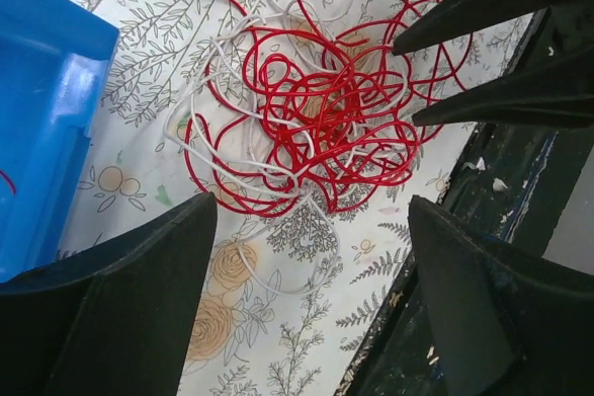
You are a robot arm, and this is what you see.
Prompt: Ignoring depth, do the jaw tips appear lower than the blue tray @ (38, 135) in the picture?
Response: Yes

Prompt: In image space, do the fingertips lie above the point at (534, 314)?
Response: Yes

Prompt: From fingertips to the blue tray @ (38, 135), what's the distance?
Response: Around 10.0 centimetres

